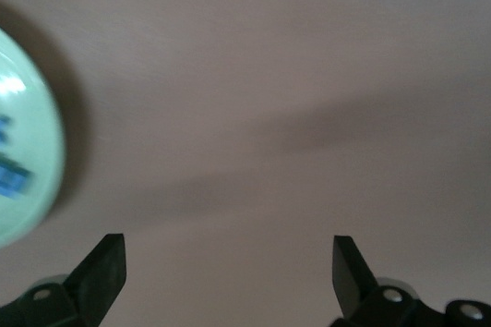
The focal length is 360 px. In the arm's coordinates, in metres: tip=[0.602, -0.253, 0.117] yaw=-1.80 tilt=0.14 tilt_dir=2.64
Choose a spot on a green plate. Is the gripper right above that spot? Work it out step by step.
Green plate: pixel (9, 208)
Spot straight below the gripper: (243, 164)
Error right in the picture ≈ -0.192 m
Error up in the picture ≈ -0.032 m
Picture right, in the arm's axes = (cos(yaw), sin(yaw)) = (cos(-1.80), sin(-1.80)) = (-0.227, -0.974)
Picture up, in the arm's axes = (-sin(yaw), cos(yaw)) = (0.974, -0.227)
Move = error right × picture right + error up × picture up = -0.192 × (-0.227, -0.974) + (-0.032) × (0.974, -0.227) = (0.012, 0.194) m
Goal = tip + move = (0.602, -0.253) + (0.012, 0.194) = (0.614, -0.059) m
Length of the move = √(0.012² + 0.194²) = 0.194 m
Lined up (within 0.02 m)? 0.194 ≥ 0.02, so no
